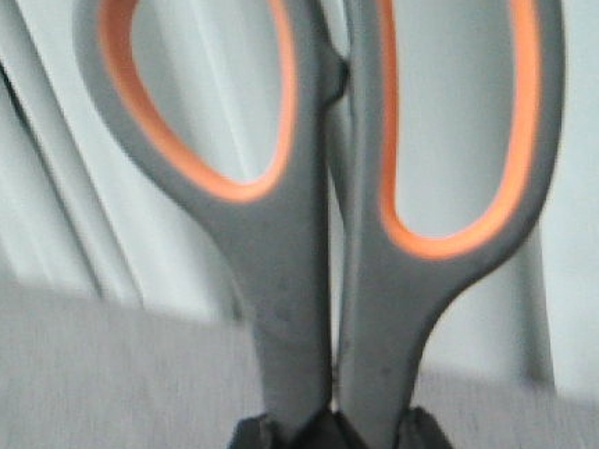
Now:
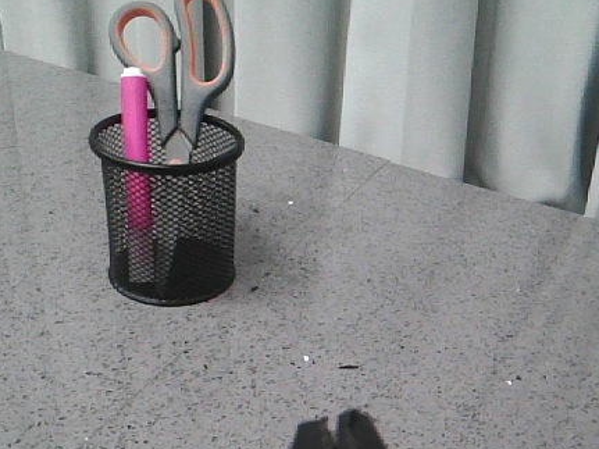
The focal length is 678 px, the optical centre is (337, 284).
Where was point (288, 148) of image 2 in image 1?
[492, 418]
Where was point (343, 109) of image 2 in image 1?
[554, 346]
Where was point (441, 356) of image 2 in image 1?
out of view
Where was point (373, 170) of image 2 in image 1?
out of view
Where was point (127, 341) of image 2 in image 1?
out of view
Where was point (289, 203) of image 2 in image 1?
out of view
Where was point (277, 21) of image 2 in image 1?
hidden
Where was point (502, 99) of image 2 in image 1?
out of view
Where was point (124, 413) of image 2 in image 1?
out of view
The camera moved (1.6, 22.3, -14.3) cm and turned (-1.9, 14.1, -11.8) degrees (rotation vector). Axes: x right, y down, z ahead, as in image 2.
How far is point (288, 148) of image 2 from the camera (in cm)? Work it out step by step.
Match in image 1: (492, 418)
Lens distortion: small
With the camera's turn undone = (492, 418) rotated by (1.9, -14.1, 11.8) degrees = (296, 404)
Disparity in y = 404 − 148 = 256 px
Pixels from centre = 404 − 284 = 120 px
Depth = (focal length × move down − pixels from centre × move ahead) ÷ disparity = (678 × 22.3 − 120 × (-14.3)) ÷ 256 = (15119.4 − (-1716)) ÷ 256 = 16835.4 ÷ 256 = 65.8 cm
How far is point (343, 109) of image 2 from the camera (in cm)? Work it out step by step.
Match in image 1: (554, 346)
Lens distortion: small
With the camera's turn undone = (554, 346) rotated by (1.9, -14.1, 11.8) degrees = (367, 346)
Disparity in y = 346 − 109 = 237 px
Pixels from centre = 346 − 284 = 62 px
Depth = (focal length × move down − pixels from centre × move ahead) ÷ disparity = (678 × 22.3 − 62 × (-14.3)) ÷ 237 = (15119.4 − (-886.6)) ÷ 237 = 16006 ÷ 237 = 67.5 cm
